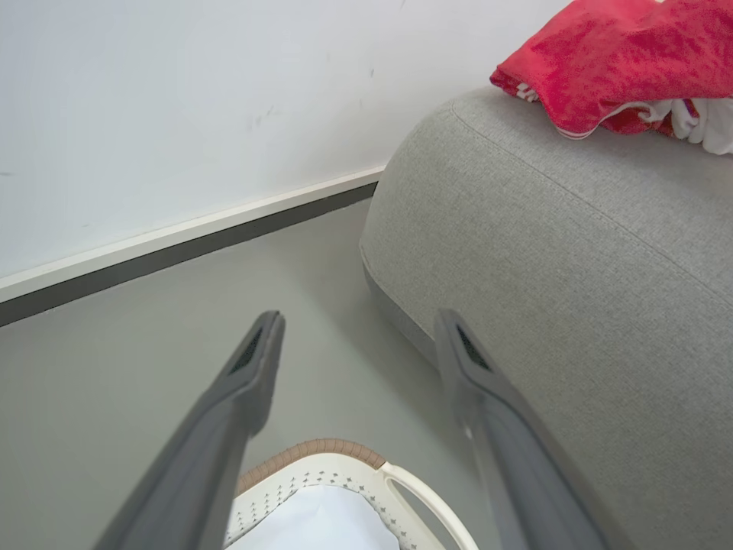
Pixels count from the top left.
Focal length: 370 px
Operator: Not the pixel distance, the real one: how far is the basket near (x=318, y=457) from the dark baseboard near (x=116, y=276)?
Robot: ~40.6cm
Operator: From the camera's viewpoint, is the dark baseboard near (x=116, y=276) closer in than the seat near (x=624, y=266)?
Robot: No
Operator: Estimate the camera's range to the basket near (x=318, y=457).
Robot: ~30.4cm
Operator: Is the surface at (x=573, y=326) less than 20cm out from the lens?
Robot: No
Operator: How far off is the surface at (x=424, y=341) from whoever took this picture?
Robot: ~48.5cm
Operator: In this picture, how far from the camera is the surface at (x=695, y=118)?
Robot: ~34.7cm
